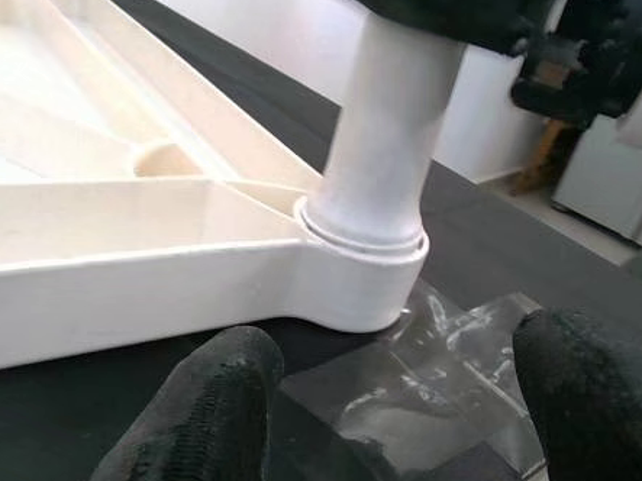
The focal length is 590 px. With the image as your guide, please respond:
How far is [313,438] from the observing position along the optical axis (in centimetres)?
19.5

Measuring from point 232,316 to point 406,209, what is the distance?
0.078m

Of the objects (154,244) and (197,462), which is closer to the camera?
(197,462)

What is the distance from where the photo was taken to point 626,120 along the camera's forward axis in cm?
17.8

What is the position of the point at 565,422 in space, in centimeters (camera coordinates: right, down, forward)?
(3.3, 2.4, 7.6)

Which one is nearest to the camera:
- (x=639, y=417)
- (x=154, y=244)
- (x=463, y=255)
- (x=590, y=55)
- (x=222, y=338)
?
(x=639, y=417)

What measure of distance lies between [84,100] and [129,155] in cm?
11.6

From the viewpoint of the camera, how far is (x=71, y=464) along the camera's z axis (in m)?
0.164

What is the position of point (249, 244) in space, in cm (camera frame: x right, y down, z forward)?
(-2.6, 0.2, 22.1)

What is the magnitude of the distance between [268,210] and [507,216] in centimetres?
22.7

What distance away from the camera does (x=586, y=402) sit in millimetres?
71

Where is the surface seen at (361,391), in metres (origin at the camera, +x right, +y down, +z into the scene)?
(0.015, 0.057, 0.221)

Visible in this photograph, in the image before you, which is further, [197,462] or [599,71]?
[599,71]

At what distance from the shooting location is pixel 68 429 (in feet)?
0.565

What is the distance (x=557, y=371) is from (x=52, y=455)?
5.59 inches

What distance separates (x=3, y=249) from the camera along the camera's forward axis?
0.205m

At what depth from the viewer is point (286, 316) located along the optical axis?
0.243m

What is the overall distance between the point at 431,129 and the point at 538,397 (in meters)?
0.144

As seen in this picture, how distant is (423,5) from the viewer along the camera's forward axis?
180 millimetres

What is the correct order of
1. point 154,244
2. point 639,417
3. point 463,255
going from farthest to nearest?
point 463,255
point 154,244
point 639,417

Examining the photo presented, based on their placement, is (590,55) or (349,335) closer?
(590,55)

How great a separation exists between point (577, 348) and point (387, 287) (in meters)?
0.158

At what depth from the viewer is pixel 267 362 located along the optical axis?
0.312 feet
